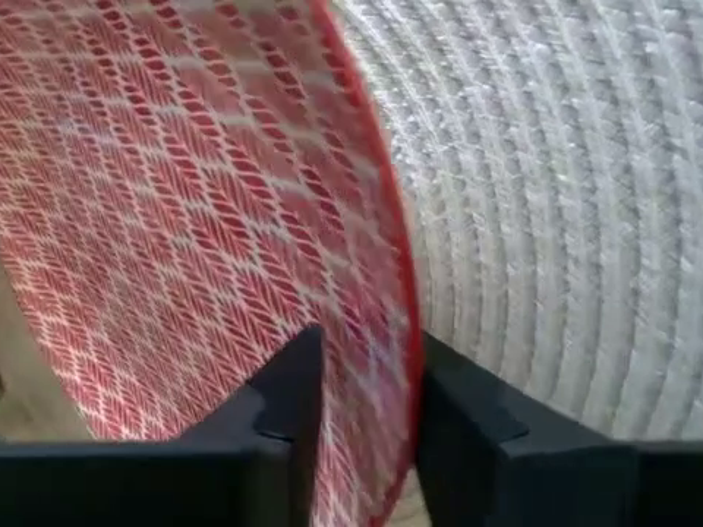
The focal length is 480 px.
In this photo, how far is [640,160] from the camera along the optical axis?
0.079 metres

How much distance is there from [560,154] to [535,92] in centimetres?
1.2

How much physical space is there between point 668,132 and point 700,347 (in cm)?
3.6

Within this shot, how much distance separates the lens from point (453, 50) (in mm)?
91

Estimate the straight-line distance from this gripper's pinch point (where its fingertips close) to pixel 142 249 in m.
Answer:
0.108

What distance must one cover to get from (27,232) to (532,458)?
22.6 centimetres

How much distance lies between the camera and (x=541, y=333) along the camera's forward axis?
97mm

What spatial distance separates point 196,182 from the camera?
14.9cm

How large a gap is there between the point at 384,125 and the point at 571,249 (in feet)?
0.149

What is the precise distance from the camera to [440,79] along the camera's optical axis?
94 millimetres

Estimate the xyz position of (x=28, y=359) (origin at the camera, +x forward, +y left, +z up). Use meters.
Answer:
(0.305, 0.218, -0.065)

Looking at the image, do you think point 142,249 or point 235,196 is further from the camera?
point 142,249

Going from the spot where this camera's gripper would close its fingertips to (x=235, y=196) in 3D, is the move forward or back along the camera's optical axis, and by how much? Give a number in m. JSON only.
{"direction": "forward", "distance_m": 0.031}

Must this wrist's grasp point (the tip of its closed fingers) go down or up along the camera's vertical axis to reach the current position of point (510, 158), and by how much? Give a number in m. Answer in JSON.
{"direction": "up", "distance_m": 0.039}

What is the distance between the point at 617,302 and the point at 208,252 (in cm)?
11.6

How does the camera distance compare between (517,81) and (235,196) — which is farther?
(235,196)

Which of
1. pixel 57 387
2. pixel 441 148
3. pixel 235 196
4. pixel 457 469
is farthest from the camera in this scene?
pixel 57 387

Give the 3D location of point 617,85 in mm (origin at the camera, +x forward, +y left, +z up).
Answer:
(78, -42, 28)

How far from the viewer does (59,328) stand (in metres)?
0.213

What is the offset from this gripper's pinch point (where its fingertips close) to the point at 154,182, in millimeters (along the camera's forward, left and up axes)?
(51, 72, 47)

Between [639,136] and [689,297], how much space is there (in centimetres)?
2.8

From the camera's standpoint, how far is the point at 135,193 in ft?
0.554

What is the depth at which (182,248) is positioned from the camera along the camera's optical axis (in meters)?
0.162

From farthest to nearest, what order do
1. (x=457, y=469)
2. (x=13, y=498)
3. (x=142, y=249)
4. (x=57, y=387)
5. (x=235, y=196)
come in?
(x=57, y=387)
(x=142, y=249)
(x=235, y=196)
(x=457, y=469)
(x=13, y=498)

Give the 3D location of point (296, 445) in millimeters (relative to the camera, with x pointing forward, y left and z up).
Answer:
(61, 7, -24)

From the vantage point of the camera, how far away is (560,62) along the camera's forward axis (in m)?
0.082
